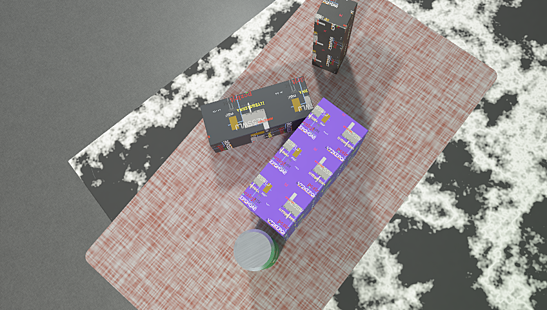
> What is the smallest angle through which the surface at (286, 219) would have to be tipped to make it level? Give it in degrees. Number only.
0
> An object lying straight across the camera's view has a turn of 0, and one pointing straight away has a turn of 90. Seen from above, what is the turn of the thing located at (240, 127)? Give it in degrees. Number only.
16
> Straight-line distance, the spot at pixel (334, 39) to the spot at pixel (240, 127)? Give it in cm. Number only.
19.4
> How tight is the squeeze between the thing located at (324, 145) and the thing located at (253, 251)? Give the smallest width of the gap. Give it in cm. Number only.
1.0
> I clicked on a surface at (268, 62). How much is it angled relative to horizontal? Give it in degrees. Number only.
0
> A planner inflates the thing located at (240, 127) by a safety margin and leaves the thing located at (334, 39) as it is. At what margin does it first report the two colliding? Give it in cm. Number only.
4.5
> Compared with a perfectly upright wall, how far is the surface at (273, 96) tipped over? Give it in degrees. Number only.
90
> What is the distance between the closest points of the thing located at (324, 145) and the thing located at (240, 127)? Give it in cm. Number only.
0.8
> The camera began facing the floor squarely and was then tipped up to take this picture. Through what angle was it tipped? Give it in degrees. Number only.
14
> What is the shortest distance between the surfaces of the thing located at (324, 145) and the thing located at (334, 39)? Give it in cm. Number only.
9.8
